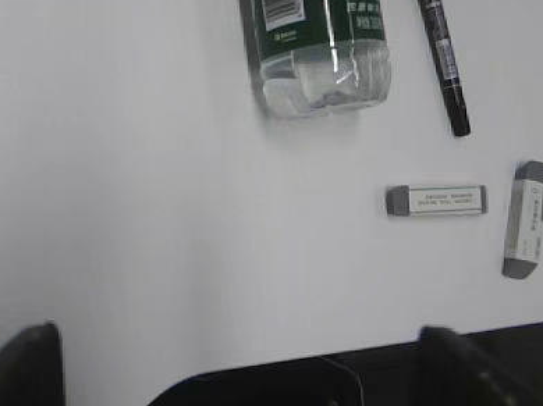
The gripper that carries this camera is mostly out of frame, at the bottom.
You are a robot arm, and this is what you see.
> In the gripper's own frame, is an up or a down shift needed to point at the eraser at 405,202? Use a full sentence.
To aim directly at the eraser at 405,202, the end effector must shift, in its own frame, down.
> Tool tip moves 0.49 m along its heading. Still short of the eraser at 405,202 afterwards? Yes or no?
No
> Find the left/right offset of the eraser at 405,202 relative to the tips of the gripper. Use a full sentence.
The left/right gap between the gripper fingers and the eraser at 405,202 measures 91 mm right.
